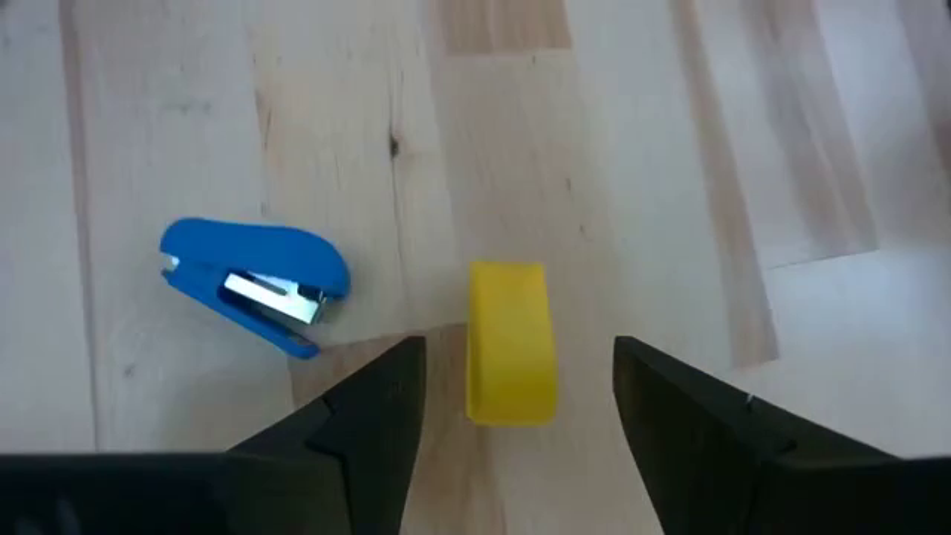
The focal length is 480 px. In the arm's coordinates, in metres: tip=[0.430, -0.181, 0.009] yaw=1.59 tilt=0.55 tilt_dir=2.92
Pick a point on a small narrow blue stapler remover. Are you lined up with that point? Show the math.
Small narrow blue stapler remover: at (245, 266)
Where the gripper would land: (523, 356)
Gap right in the picture ~ -0.061 m
Gap up in the picture ~ 0.018 m
Picture right, in the arm's axes = (cos(yaw), sin(yaw)) = (cos(1.59), sin(1.59)) = (-0.019, 1.000)
Picture up, in the arm's axes = (-sin(yaw), cos(yaw)) = (-1.000, -0.019)
Move = gap right * picture right + gap up * picture up = -0.061 * (-0.019, 1.000) + 0.018 * (-1.000, -0.019) = (-0.017, -0.061) m
Goal = tip + move = (0.430, -0.181) + (-0.017, -0.061) = (0.413, -0.242) m
Length of the move = sqrt((-0.017)**2 + (-0.061)**2) = 0.063 m
Lined up (within 0.02 m)? 0.063 >= 0.02, so no
